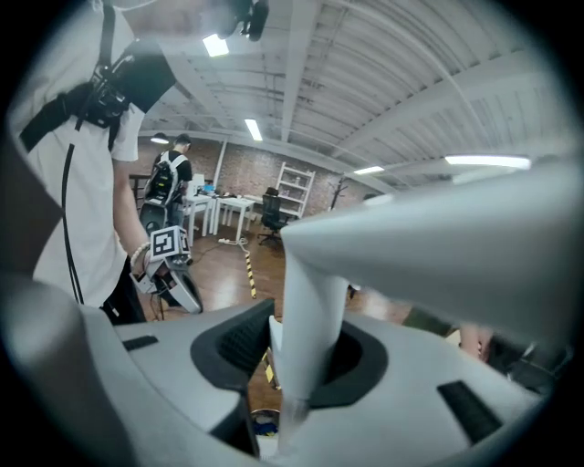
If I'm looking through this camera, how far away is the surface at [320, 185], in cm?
Roughly 480.1 centimeters
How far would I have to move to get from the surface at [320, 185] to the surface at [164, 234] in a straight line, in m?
Roughly 5.040 meters
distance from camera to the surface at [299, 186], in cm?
Roughly 432.1 centimeters
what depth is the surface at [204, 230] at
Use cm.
Roughly 247.0 centimeters
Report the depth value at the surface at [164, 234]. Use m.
Roughly 0.239 meters
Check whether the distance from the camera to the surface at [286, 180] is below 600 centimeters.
Yes
